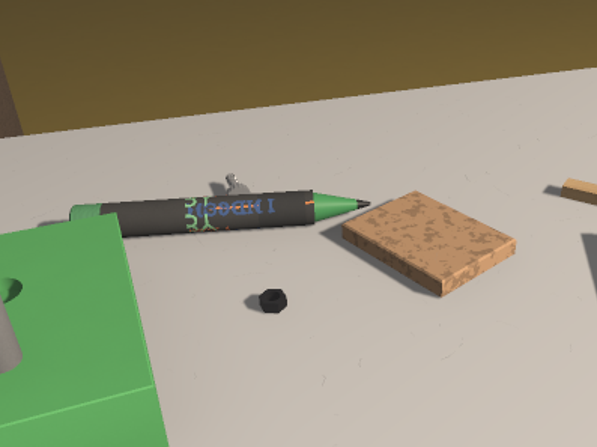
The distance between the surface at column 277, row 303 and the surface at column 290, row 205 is 6.3cm.
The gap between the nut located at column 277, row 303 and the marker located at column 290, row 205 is 5.0cm.
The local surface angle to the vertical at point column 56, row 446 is 0 degrees.
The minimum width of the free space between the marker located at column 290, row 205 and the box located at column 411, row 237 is 0.4cm.
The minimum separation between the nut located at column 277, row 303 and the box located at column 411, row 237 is 4.7cm.
